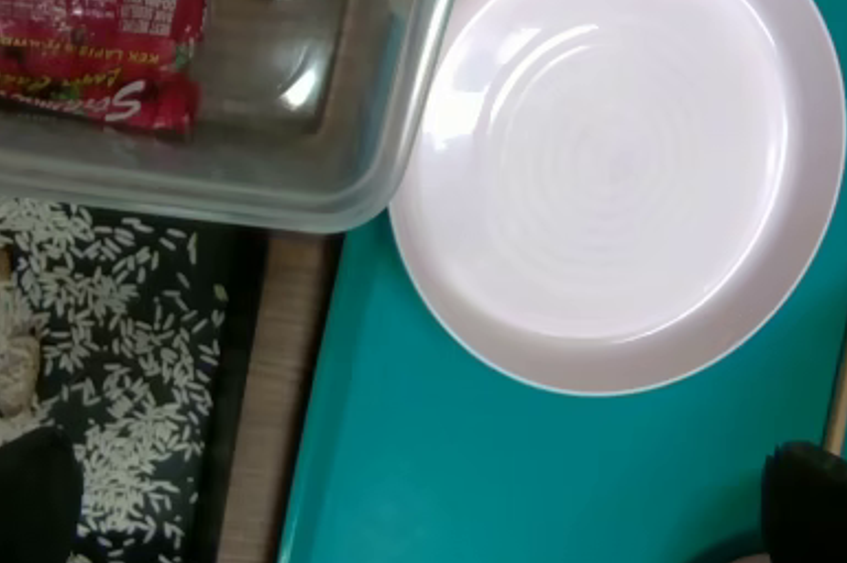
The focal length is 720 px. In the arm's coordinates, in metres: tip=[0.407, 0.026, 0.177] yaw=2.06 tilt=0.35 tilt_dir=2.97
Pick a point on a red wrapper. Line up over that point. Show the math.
Red wrapper: at (58, 18)
Going straight down, the gripper lands at: (317, 222)
Offset right in the image: about -0.081 m
Offset up in the image: about 0.071 m
Image right, in the arm's axes = (cos(yaw), sin(yaw)) = (cos(2.06), sin(2.06)) = (-0.470, 0.883)
Image up, in the arm's axes = (-sin(yaw), cos(yaw)) = (-0.883, -0.470)
Move = offset right * image right + offset up * image up = -0.081 * (-0.470, 0.883) + 0.071 * (-0.883, -0.470) = (-0.025, -0.105) m
Goal = tip + move = (0.407, 0.026) + (-0.025, -0.105) = (0.382, -0.079) m
Length of the move = sqrt((-0.025)^2 + (-0.105)^2) = 0.108 m
Lined up before moving (within 0.02 m)? 0.108 >= 0.02, so no
